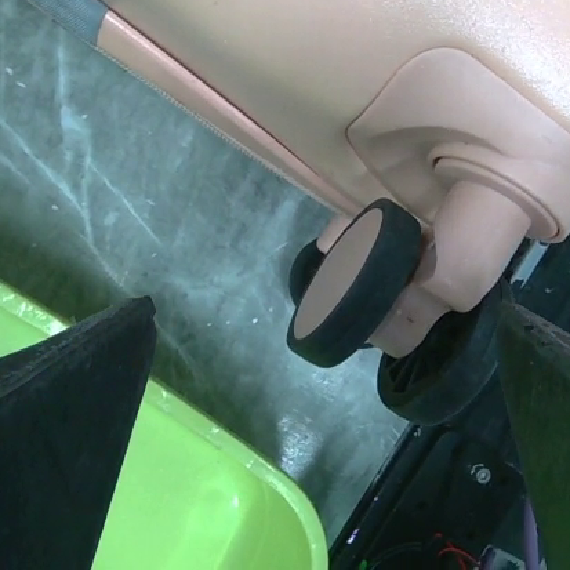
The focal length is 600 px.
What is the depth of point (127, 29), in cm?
20.0
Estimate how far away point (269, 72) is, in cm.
16.5
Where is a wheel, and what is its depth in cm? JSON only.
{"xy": [366, 269], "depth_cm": 16.3}
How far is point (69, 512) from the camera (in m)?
0.105
